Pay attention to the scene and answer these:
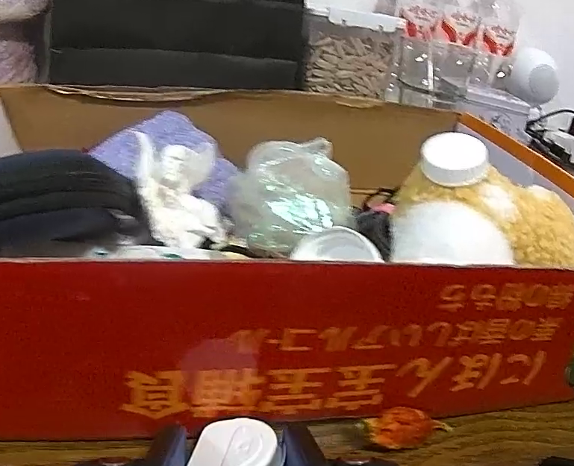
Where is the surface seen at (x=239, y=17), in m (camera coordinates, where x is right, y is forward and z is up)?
(-0.045, 0.545, 0.224)

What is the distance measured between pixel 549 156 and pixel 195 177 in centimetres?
56.9

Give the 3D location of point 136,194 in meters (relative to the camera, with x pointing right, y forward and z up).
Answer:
(-0.058, 0.212, 0.015)

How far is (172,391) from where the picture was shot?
161 mm

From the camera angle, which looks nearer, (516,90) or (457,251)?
(457,251)

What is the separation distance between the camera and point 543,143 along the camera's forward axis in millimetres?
699

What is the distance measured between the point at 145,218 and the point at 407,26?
1.723 ft

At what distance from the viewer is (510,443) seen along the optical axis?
0.197 metres

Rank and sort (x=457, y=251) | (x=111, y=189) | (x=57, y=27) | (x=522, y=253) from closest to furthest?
1. (x=111, y=189)
2. (x=457, y=251)
3. (x=522, y=253)
4. (x=57, y=27)

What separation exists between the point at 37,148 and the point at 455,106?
0.463m

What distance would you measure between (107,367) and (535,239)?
197 mm

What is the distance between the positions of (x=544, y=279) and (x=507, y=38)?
0.614m

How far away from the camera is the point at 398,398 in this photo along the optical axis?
18.8cm

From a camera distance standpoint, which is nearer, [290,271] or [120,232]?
[290,271]

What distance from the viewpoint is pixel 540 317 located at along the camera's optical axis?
0.186m

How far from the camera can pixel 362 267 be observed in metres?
0.154

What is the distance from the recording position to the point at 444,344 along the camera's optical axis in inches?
7.06

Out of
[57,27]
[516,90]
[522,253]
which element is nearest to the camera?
[522,253]

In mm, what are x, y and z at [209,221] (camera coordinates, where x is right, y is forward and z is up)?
(-35, 249, 6)

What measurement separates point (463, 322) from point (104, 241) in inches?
4.82

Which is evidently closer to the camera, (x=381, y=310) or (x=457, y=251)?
(x=381, y=310)

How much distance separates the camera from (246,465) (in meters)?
0.137

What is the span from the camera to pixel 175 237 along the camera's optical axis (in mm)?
228
